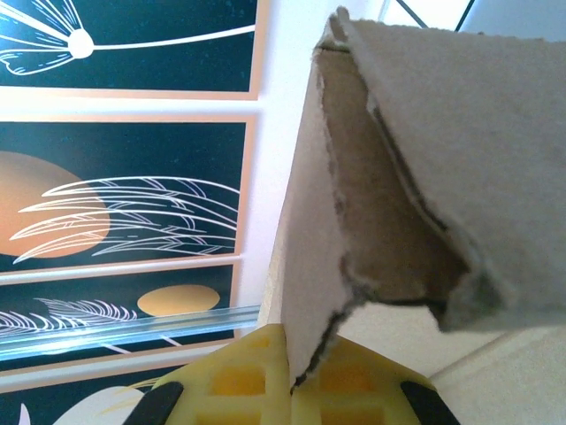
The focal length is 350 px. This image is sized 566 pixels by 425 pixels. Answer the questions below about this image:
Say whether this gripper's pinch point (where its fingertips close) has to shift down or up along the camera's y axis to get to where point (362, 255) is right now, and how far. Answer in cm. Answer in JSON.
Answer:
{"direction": "up", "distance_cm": 2.9}

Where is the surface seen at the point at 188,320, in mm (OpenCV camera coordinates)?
(-228, 251, 845)

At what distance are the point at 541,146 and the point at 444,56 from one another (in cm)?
2.9

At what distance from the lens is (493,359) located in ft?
0.733

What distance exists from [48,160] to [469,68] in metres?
0.479

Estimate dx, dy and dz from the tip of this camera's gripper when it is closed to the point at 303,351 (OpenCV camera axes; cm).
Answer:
(0.2, -1.0, -2.9)

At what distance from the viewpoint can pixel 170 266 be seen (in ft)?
2.175

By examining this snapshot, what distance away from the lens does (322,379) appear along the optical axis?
0.069m

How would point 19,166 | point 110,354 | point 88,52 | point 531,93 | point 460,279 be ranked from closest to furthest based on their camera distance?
1. point 460,279
2. point 531,93
3. point 88,52
4. point 19,166
5. point 110,354

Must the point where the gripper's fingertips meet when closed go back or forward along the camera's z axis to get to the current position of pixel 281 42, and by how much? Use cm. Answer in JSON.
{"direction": "forward", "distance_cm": 26.8}

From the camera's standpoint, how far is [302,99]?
1.377ft

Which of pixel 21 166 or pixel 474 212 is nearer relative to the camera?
pixel 474 212

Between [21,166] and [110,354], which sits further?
[110,354]

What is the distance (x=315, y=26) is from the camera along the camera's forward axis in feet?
1.159

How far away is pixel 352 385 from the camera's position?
7.1cm

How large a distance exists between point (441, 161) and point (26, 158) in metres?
0.490

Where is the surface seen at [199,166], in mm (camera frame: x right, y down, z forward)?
(-114, -68, 477)

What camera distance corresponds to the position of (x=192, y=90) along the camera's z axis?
0.387 m

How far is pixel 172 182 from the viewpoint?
0.494 m

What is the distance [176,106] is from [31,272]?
0.426 metres

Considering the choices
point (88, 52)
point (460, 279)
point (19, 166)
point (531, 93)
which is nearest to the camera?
point (460, 279)

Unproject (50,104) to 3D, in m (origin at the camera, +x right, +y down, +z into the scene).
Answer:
(-0.247, -0.118, 0.368)

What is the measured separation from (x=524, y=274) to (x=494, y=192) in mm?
14

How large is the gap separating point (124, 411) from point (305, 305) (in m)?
0.844

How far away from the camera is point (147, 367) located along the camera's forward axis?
791 millimetres

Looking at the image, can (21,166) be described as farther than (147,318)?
No

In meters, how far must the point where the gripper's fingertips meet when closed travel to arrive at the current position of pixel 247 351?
0.021
